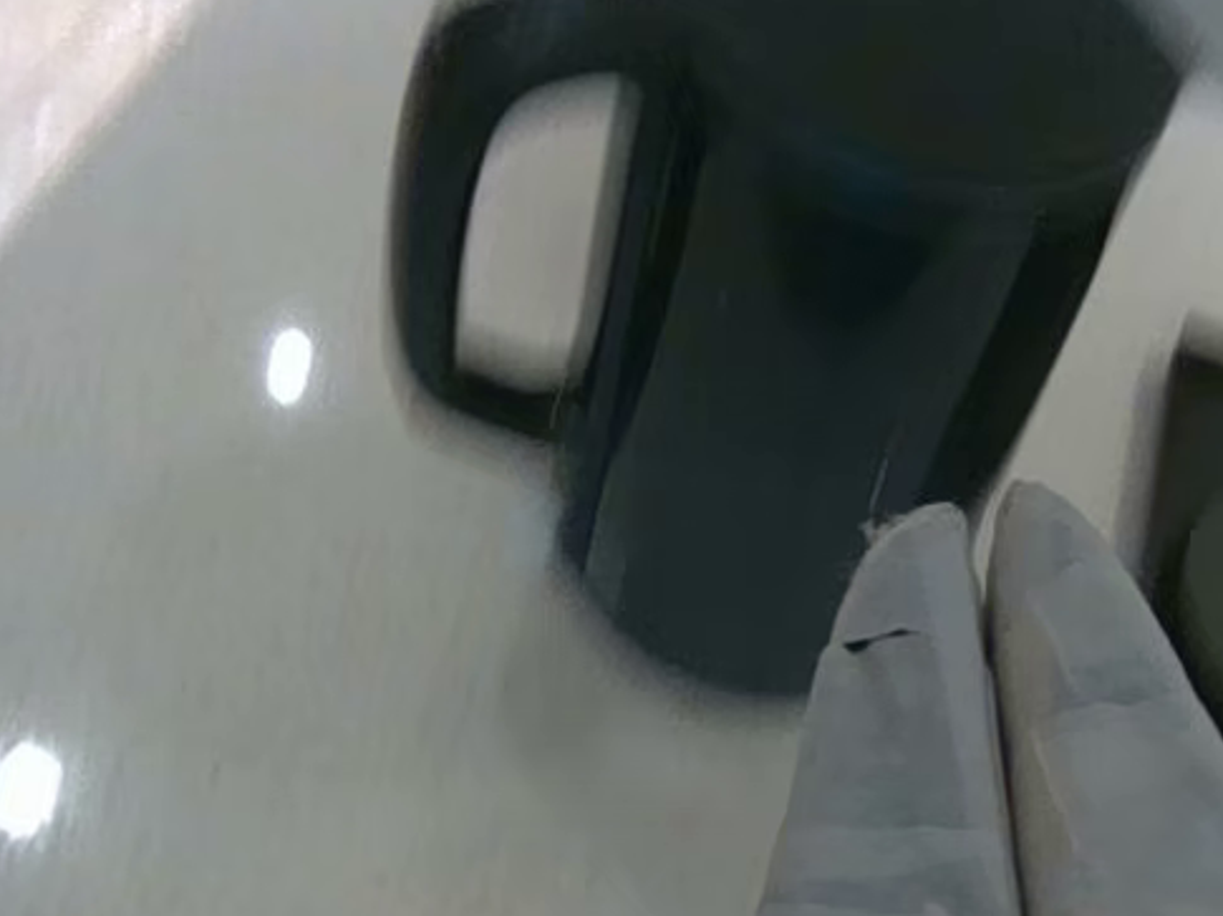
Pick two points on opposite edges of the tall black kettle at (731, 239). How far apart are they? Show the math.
Physical size ~ 17.6 cm
Edges: (408, 89), (1039, 382)
Apparent size = sqrt((1039 - 408)**2 + (382 - 89)**2) = 696 px
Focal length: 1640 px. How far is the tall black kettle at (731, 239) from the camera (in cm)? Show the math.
Distance = focal length * physical size / apparent size = 1640 * 17.6 / 696 = 41.5 cm
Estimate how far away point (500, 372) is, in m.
0.476
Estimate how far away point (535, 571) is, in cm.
56.1
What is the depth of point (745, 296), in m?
0.412
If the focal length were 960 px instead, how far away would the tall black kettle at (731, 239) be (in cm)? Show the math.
Distance = focal length * physical size / apparent size = 960 * 17.6 / 696 = 24.3 cm
